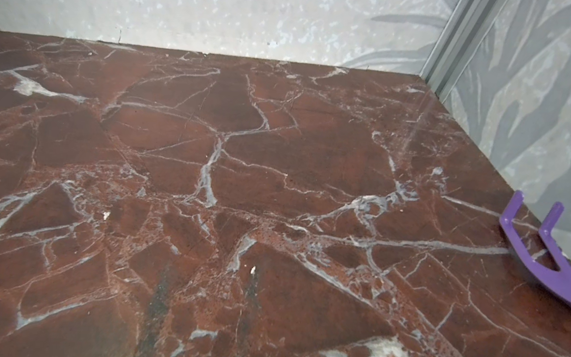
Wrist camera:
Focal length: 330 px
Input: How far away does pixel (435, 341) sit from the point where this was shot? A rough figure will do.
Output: 0.20 meters
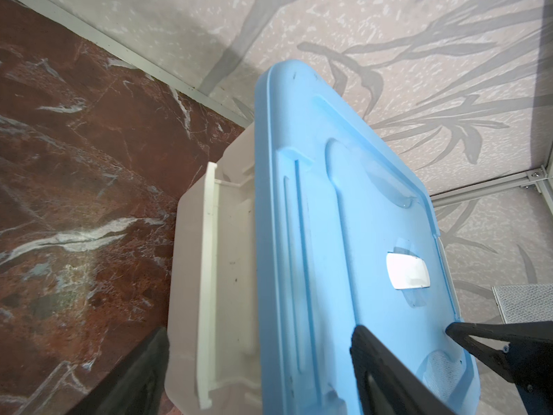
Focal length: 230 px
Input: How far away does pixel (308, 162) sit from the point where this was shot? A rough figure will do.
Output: 0.12 meters
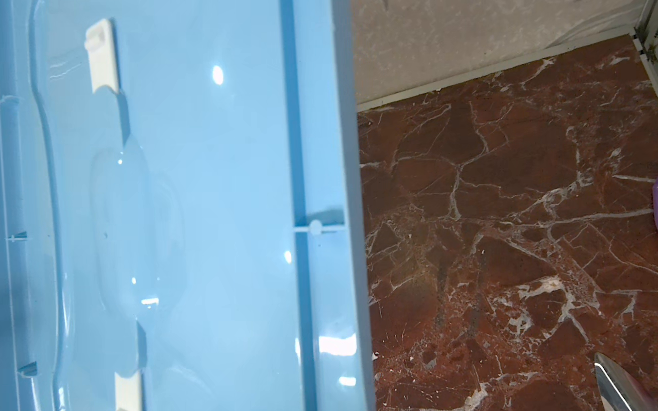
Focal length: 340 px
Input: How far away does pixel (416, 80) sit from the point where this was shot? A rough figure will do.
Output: 0.61 meters
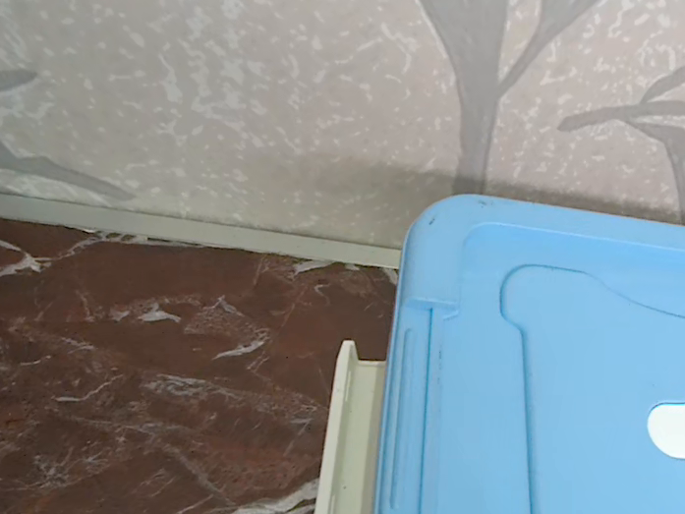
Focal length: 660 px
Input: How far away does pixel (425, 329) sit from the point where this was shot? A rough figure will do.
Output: 0.29 meters
